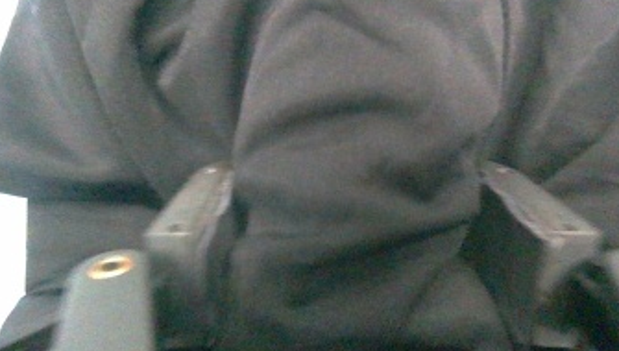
pixel <150, 19> → the dark cloth located at <357, 172> length: 2.8 in
true distance pixel <315, 24> to pixel <350, 172>: 1.3 in
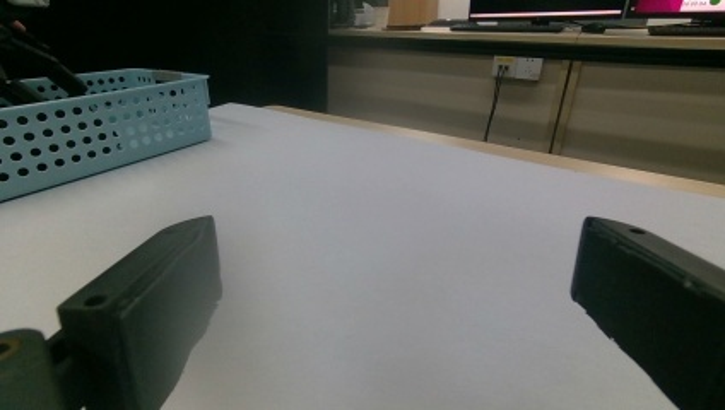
pixel <31, 282> → the socket located at <520, 70> length: 58.0 in
true distance the counter located at <529, 35> to pixel <496, 74>: 6.5 in
